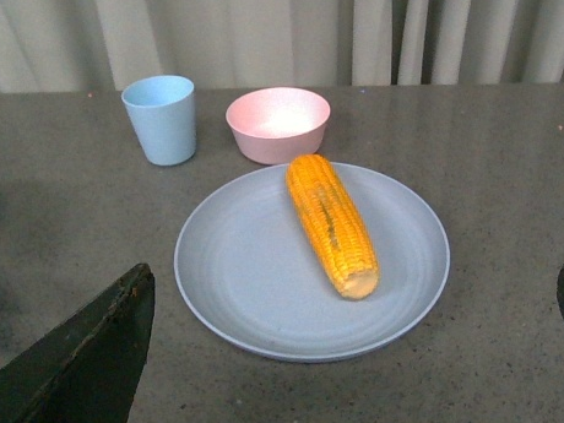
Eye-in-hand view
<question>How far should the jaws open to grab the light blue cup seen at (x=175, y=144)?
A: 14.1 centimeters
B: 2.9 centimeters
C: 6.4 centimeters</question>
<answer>C</answer>
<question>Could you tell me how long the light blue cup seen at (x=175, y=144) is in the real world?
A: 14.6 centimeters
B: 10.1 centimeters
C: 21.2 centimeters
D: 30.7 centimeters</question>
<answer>B</answer>
